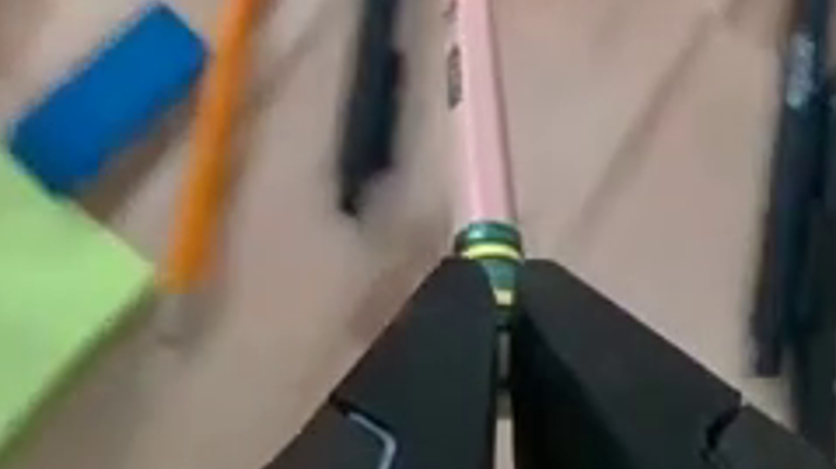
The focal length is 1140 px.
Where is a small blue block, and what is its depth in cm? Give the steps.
Pixel: (89, 117)
Endpoints: (31, 169), (190, 32)
Apparent size = √((190 − 31)² + (169 − 32)²) = 210 px
True size ≈ 4.8 cm
Distance = focal length × true size / apparent size = 1140 × 4.8 / 210 = 26.1 cm
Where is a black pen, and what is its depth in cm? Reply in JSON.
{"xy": [379, 61], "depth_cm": 27.4}
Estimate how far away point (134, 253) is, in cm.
25.6
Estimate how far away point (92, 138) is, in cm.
26.0
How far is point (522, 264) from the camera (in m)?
0.103
